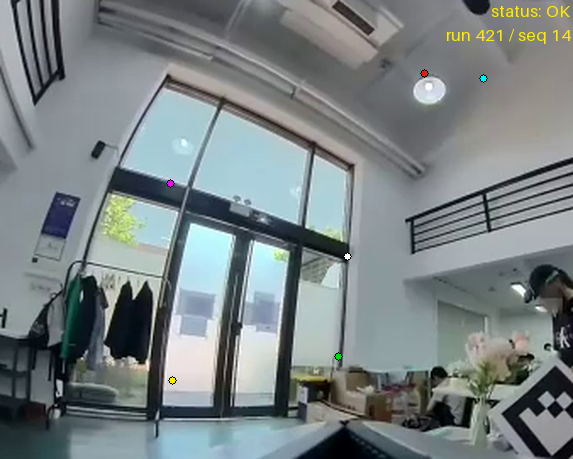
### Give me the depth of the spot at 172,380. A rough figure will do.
8 feet

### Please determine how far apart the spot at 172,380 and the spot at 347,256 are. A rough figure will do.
10 feet

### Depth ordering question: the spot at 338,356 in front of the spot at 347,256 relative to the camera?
Yes

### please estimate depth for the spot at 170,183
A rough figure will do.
11 feet

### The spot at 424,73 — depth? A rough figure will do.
14 feet

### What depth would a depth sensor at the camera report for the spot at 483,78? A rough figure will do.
13 feet

